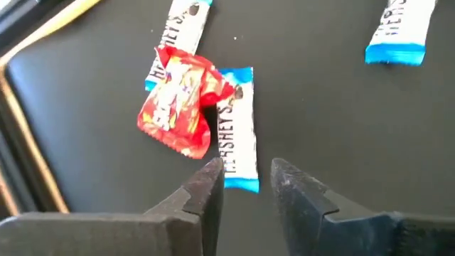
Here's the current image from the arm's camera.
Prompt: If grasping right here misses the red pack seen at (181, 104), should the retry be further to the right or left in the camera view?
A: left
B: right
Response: A: left

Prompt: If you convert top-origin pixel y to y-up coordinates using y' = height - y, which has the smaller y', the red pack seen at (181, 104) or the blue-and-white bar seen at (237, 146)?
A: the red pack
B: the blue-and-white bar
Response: B: the blue-and-white bar

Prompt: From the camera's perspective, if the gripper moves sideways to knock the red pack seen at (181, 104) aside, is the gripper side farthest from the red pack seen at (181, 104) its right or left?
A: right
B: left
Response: A: right

